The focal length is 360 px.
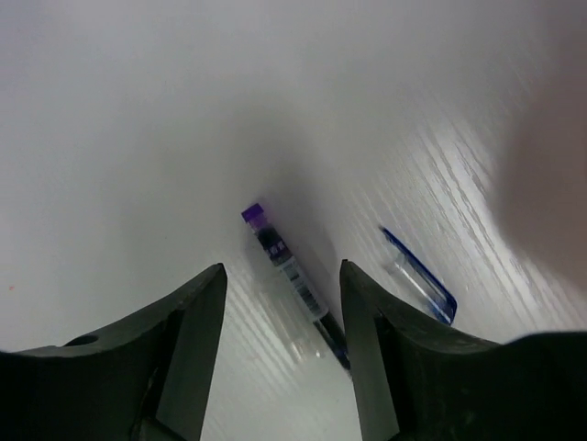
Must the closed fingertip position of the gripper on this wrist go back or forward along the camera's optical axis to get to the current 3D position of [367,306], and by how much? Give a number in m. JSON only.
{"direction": "back", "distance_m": 0.053}

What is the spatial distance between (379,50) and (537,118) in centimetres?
6.9

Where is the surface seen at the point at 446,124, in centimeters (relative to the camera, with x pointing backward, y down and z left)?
(-14.9, -4.1, -6.2)

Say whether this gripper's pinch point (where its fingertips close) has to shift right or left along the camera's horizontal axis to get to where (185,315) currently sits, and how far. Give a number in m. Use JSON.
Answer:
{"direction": "left", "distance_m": 0.024}

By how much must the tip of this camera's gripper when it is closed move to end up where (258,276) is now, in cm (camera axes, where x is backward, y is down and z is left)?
(-2.2, 0.6, 1.2)

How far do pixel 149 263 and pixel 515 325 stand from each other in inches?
6.76

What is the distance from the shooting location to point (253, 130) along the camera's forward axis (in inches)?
6.30

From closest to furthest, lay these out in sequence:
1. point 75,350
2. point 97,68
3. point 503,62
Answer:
point 75,350
point 503,62
point 97,68

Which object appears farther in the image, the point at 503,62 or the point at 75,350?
the point at 503,62

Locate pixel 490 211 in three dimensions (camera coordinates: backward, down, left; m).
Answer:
(-0.152, -0.005, -0.082)

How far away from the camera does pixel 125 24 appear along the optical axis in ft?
0.526

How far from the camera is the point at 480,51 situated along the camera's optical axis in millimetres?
142

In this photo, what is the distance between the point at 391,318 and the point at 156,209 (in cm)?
12.8

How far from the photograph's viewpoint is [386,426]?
0.078 metres

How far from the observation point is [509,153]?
0.147 m

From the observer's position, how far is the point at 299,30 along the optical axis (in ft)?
0.494

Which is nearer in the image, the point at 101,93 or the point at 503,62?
the point at 503,62

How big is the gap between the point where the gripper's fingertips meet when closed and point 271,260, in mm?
19

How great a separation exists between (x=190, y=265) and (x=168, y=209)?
2.9cm

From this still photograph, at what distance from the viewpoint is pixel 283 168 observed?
0.528 ft

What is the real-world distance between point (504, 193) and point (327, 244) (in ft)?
0.253

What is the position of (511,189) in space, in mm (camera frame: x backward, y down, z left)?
(-149, -14, -90)

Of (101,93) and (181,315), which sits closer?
(181,315)

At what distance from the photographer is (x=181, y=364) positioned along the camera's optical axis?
93 millimetres

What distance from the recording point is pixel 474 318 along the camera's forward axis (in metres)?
0.160

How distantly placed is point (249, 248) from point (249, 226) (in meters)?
0.010

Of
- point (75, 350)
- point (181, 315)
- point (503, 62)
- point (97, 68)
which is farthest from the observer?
point (97, 68)
